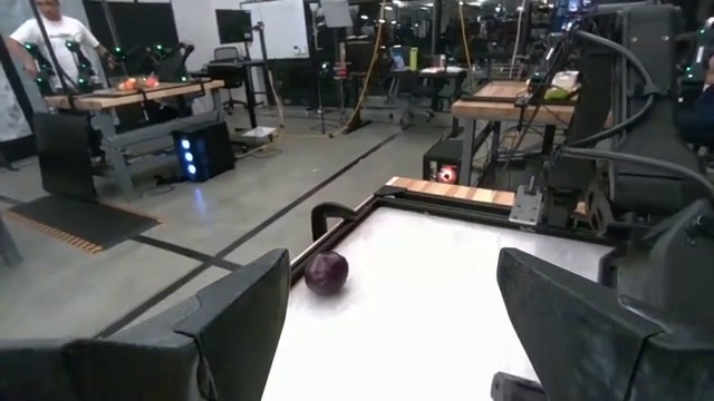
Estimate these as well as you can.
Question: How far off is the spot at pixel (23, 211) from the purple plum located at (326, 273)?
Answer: 12ft.

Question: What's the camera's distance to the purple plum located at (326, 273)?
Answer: 2ft.

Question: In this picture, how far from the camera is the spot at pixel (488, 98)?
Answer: 7ft.

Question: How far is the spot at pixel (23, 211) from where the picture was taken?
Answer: 10ft.

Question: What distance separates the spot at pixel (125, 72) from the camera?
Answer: 11ft.

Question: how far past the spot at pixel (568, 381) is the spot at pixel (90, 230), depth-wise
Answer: 8ft.

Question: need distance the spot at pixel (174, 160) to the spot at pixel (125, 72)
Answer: 3ft.

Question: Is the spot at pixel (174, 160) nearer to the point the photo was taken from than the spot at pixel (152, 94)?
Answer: No.

